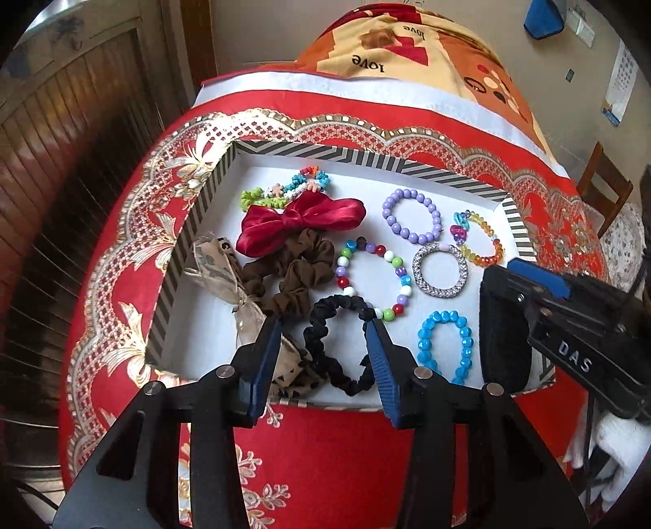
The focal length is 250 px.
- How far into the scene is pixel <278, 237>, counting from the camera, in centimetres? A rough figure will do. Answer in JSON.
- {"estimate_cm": 19}
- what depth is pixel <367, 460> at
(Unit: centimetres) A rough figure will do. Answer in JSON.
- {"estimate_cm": 14}
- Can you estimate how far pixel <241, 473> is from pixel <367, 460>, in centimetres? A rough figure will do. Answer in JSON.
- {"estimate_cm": 9}
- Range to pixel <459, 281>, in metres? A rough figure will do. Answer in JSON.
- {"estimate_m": 0.21}
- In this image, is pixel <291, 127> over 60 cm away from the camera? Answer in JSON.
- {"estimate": false}
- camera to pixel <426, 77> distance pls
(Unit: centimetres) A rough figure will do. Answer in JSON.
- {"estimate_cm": 28}
